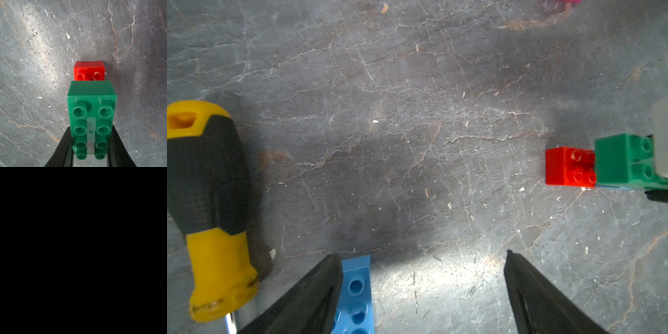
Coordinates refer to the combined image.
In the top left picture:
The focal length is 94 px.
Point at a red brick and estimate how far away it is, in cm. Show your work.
Position in the image: (89, 70)
Opposite edges: (73, 71), (104, 70)
Apparent size = sqrt((104 - 73)^2 + (71 - 70)^2) = 31 px
True size ≈ 3.2 cm
Distance from the camera = focal length * true size / apparent size = 94 * 3.2 / 31 = 9.7 cm
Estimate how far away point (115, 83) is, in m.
0.128
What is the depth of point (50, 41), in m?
0.107
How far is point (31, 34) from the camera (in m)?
0.104
